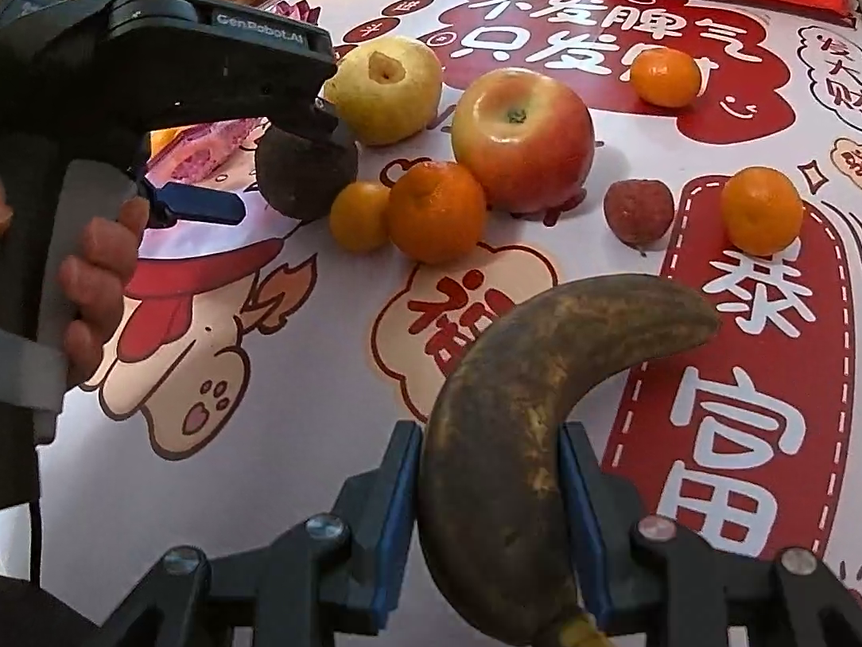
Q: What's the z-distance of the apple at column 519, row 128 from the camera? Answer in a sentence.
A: Along the camera's viewing axis, the apple at column 519, row 128 is 19.9 centimeters out.
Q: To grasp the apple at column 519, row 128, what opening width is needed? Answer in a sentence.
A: Width-wise, the apple at column 519, row 128 comes in at 6.6 centimeters.
